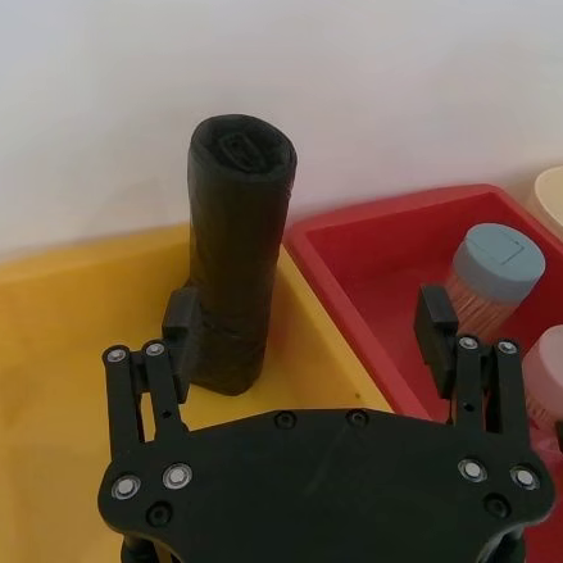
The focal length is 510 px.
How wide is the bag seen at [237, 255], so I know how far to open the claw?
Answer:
1.6 in
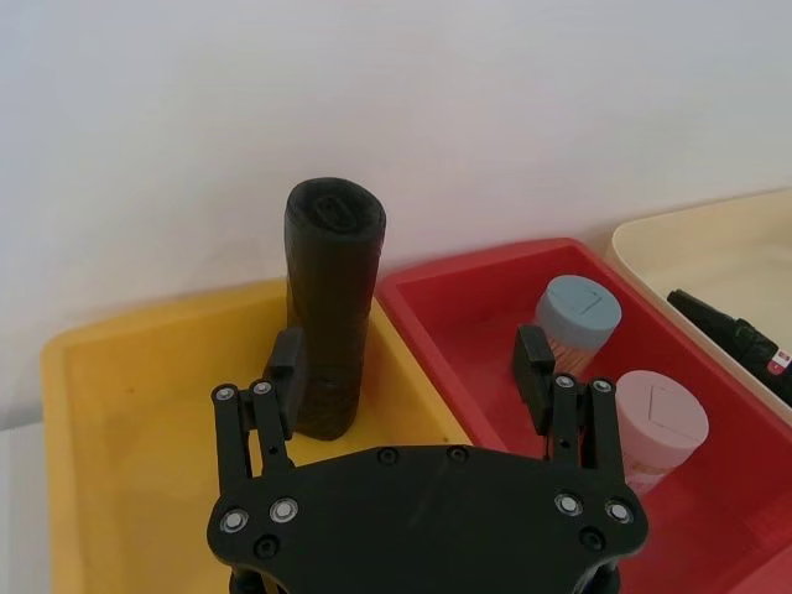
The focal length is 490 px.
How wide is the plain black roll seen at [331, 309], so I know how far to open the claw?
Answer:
1.6 in
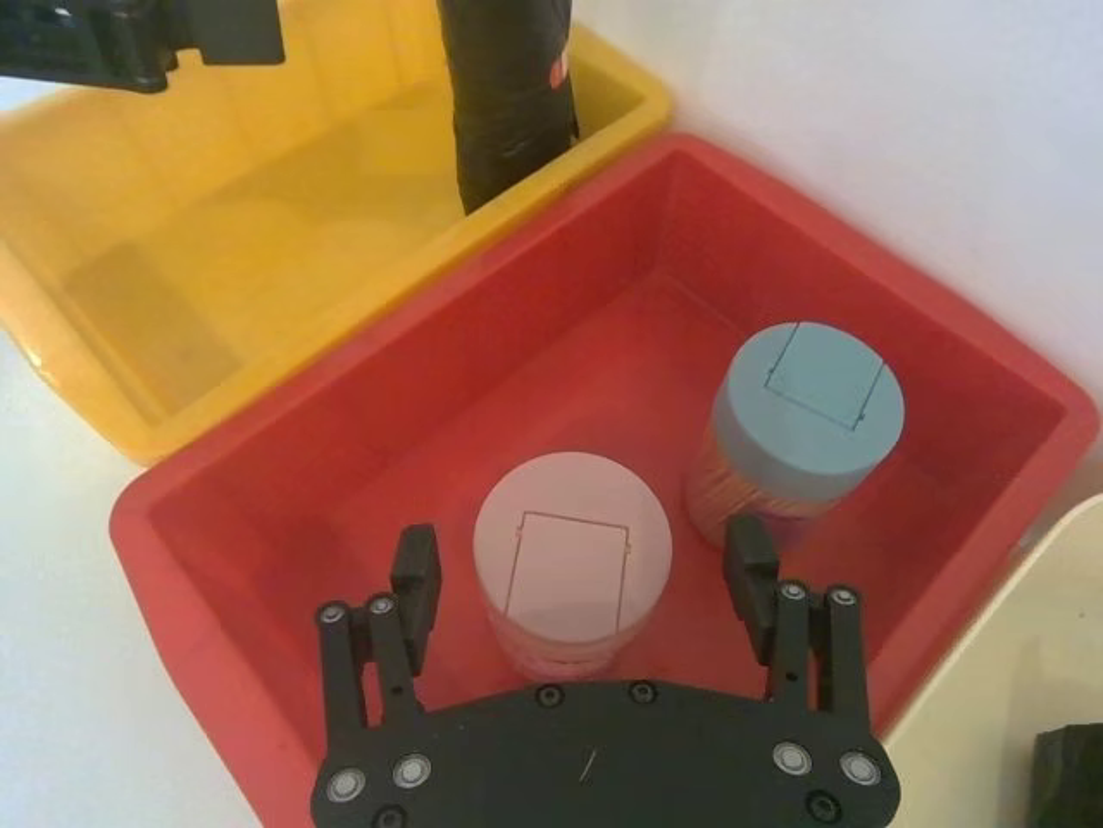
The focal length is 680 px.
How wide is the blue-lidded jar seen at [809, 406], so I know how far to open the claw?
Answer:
1.8 in
